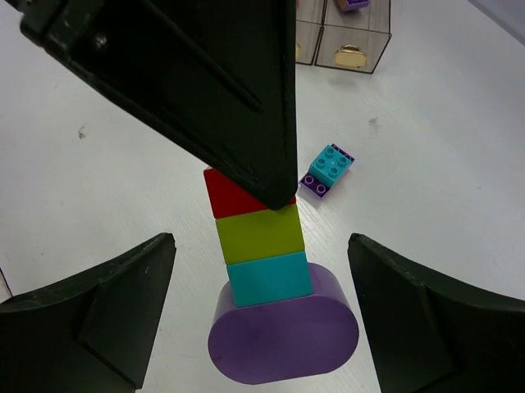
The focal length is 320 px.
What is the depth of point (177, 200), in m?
0.360
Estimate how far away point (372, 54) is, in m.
0.389
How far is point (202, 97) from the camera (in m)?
0.091
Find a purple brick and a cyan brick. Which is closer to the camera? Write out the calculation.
Purple brick: at (308, 180), depth ≈ 35.1 cm
Cyan brick: at (274, 278), depth ≈ 12.6 cm
Compare the depths: 12.6 < 35.1
Answer: cyan brick
